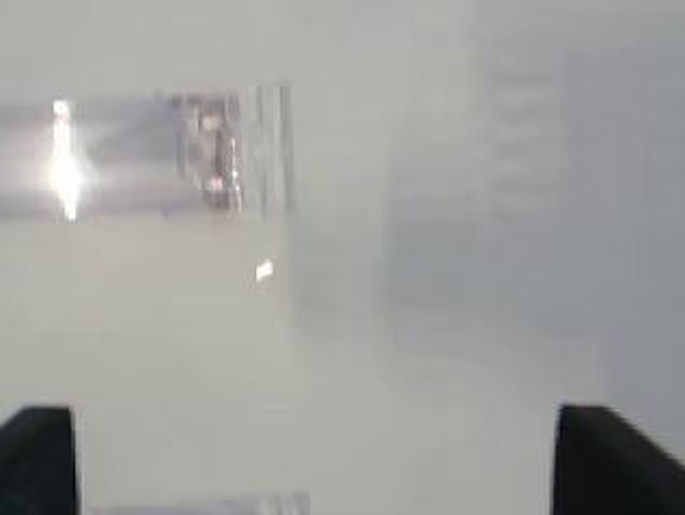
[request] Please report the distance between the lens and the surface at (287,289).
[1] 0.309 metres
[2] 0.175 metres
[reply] 1
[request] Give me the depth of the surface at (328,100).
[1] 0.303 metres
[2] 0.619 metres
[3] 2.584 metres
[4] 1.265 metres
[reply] 1
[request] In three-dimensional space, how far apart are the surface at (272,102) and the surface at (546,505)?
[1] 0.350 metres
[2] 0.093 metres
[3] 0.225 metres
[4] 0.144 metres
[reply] 4
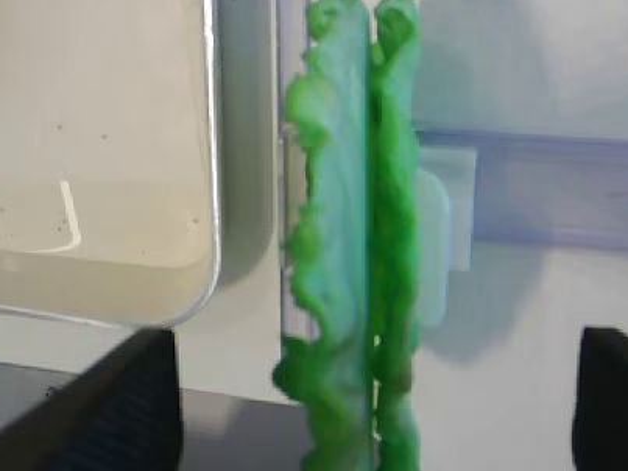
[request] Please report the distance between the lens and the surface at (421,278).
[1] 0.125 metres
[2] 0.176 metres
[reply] 2
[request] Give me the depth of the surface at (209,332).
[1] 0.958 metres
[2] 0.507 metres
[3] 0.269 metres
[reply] 3
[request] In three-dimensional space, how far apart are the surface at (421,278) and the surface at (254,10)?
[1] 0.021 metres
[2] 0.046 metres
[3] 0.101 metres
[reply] 3
